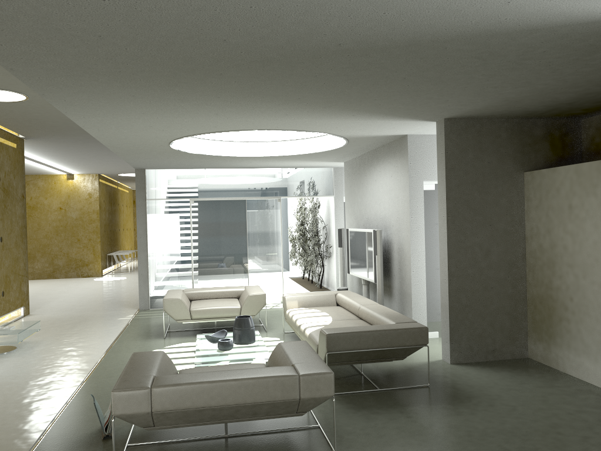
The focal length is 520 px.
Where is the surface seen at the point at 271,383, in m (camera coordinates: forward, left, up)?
(3.51, 0.20, -1.07)

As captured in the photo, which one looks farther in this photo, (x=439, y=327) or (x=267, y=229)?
(x=267, y=229)

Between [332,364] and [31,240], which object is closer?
[332,364]

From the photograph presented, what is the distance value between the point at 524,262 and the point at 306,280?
24.8ft

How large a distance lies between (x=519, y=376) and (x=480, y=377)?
39cm

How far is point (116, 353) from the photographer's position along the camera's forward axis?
664 cm

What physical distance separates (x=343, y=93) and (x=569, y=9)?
2006 mm

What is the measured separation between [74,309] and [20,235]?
177 centimetres

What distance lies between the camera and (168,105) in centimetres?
473

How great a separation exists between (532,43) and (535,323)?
11.6 ft

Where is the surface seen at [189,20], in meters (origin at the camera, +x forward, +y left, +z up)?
(2.76, 0.59, 1.08)

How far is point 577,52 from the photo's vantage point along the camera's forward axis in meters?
3.49

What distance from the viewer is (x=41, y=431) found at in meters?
4.15

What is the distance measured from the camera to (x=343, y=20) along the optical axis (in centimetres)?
282

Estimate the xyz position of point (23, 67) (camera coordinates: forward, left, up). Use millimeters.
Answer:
(3487, 1858, 1056)

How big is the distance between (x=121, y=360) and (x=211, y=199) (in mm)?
4430

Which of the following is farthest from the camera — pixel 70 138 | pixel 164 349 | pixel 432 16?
pixel 70 138

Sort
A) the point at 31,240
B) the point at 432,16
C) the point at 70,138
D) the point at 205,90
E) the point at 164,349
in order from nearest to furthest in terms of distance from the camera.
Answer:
the point at 432,16 < the point at 205,90 < the point at 164,349 < the point at 70,138 < the point at 31,240

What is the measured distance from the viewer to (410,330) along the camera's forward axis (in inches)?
195

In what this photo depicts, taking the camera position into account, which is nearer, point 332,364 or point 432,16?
point 432,16

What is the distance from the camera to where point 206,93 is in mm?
4323

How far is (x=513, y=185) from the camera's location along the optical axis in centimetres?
586

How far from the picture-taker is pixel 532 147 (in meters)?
5.90
